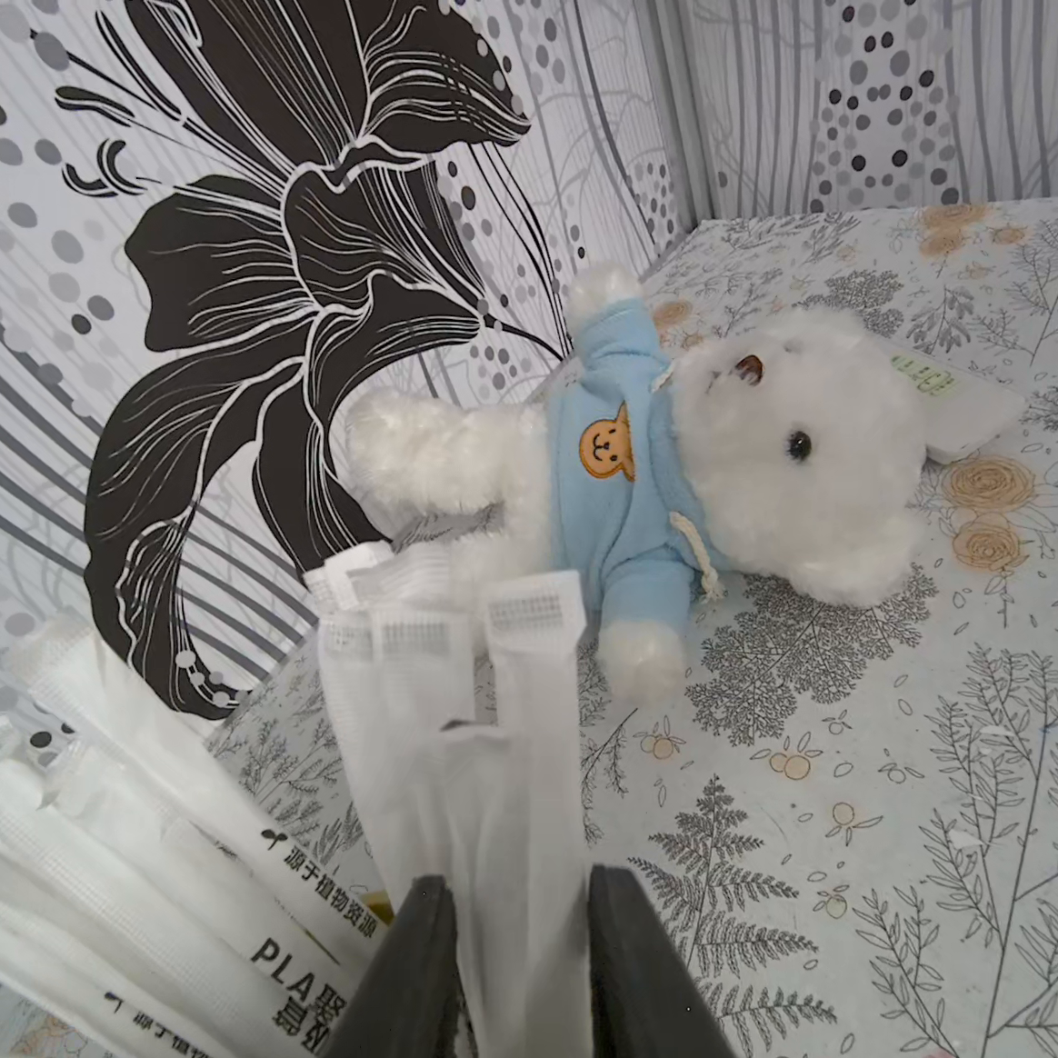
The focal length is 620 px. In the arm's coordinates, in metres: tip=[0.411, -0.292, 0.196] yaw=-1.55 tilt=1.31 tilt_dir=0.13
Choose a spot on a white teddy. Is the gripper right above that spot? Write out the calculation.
White teddy: pixel (763, 453)
Spot straight below the gripper: (515, 897)
Offset right in the picture ~ 0.081 m
Offset up in the picture ~ 0.190 m
Picture right, in the arm's axes = (cos(yaw), sin(yaw)) = (cos(-1.55), sin(-1.55)) = (0.021, -1.000)
Picture up, in the arm's axes = (-sin(yaw), cos(yaw)) = (1.000, 0.021)
Move = offset right * picture right + offset up * picture up = 0.081 * (0.021, -1.000) + 0.190 * (1.000, 0.021) = (0.192, -0.077) m
Goal = tip + move = (0.411, -0.292) + (0.192, -0.077) = (0.603, -0.369) m
Length of the move = sqrt(0.192**2 + (-0.077)**2) = 0.207 m
Lined up (within 0.02 m)? 0.207 >= 0.02, so no
